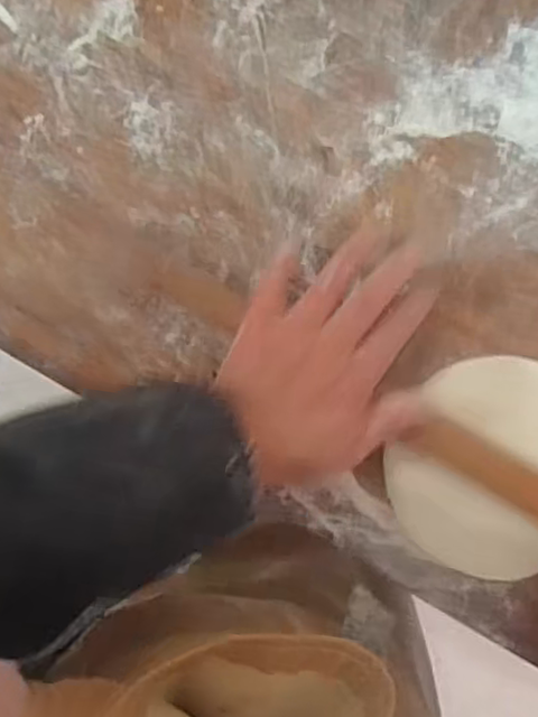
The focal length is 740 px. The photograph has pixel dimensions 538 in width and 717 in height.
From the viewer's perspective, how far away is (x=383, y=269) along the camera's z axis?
42.1 cm

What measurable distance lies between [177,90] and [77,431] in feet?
0.768

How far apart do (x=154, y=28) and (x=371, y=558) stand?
1.161 ft

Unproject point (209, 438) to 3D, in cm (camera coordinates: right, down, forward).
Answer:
(-2.9, 3.9, 37.0)

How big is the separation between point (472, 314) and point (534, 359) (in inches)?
1.79

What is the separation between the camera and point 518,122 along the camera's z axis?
422 millimetres

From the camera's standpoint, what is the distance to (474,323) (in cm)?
44.0

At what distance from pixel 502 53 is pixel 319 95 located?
11.0 cm

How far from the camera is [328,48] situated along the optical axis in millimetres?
440

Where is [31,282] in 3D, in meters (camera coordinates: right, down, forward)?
(-0.147, -0.048, 0.477)

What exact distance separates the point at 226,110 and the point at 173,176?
0.052 metres

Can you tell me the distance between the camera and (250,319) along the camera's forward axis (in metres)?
0.417

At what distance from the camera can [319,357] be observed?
16.21 inches

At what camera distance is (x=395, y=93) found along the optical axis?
1.429 ft

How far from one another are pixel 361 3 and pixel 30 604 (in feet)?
1.213

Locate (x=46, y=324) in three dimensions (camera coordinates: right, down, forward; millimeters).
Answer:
(-138, -22, 477)

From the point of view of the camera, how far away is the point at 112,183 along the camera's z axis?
1.537 feet

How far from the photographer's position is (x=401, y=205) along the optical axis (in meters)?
0.442
